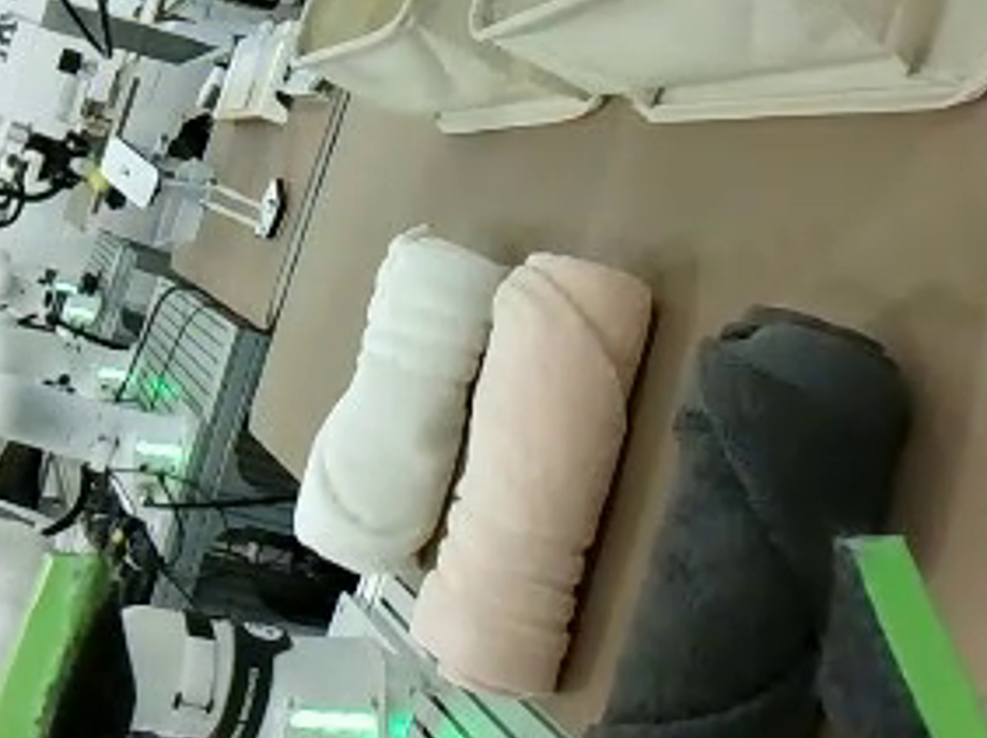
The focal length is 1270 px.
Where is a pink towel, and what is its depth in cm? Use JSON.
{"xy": [495, 603], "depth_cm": 58.7}
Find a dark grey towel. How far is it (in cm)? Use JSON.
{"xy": [792, 424], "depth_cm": 41.8}
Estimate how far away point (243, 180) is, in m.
2.642
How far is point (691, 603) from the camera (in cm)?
42.6
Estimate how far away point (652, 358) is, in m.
0.630
